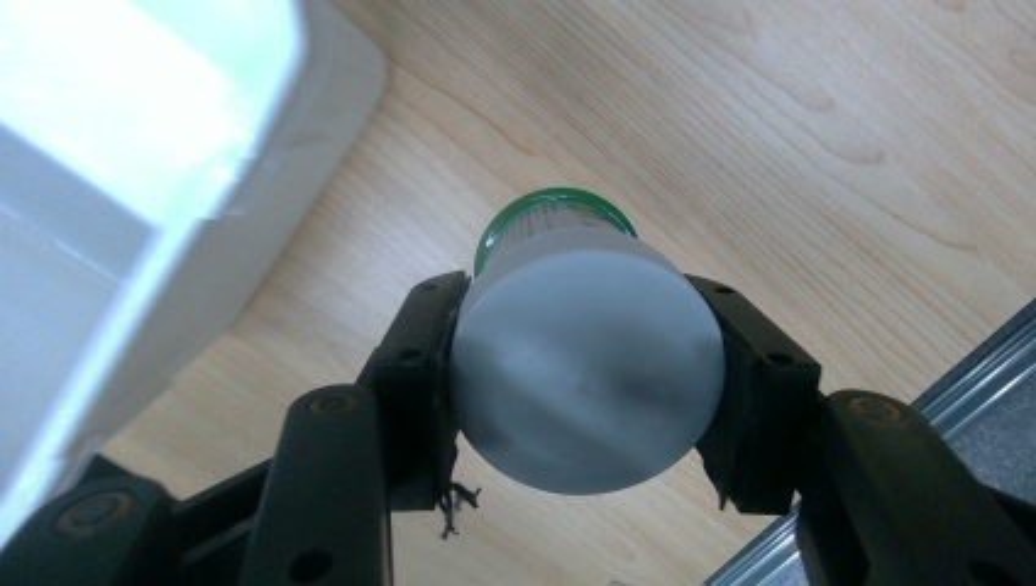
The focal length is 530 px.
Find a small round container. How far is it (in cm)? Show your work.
Position in the image: (587, 360)
Edge pixels: (479, 452), (663, 260)
Size in the image = sqrt((663 - 479)^2 + (452 - 260)^2) = 266 px
True size ≈ 4.1 cm
Depth = focal length * true size / size in the image = 530 * 4.1 / 266 = 8.2 cm
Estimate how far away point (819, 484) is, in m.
0.071
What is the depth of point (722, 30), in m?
0.213
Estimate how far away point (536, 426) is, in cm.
8.3
